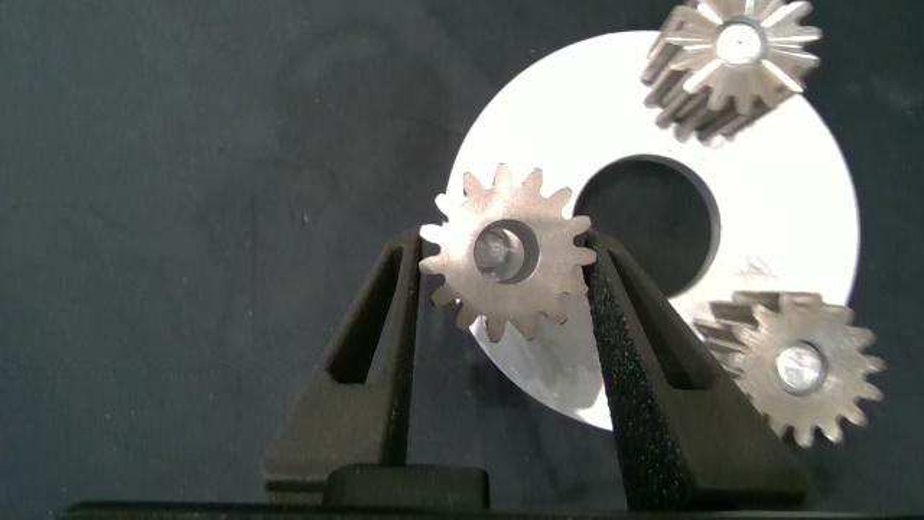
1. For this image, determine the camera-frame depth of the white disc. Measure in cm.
approximately 16.0cm
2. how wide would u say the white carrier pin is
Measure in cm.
approximately 1.3cm
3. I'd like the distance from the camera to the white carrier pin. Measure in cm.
approximately 13.2cm
